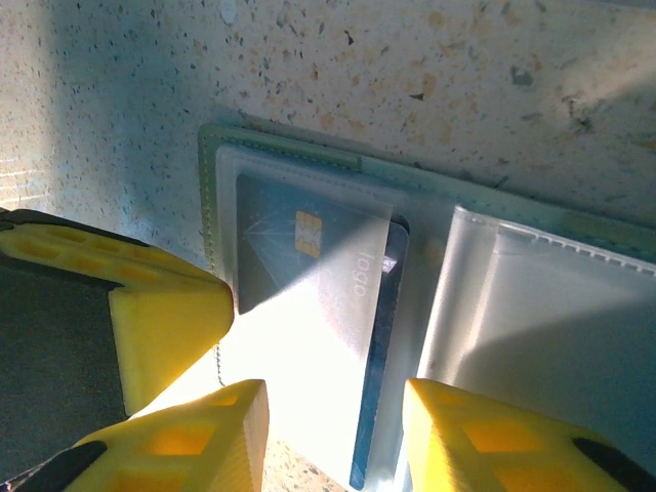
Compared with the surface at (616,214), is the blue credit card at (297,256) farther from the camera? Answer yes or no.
yes

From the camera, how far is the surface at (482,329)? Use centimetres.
8.4 cm

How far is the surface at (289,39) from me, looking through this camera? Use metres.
0.099 m

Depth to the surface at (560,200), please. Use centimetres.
7.1 cm

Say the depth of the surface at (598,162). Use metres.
0.066 m

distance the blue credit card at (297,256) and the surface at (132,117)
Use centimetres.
9.9 cm

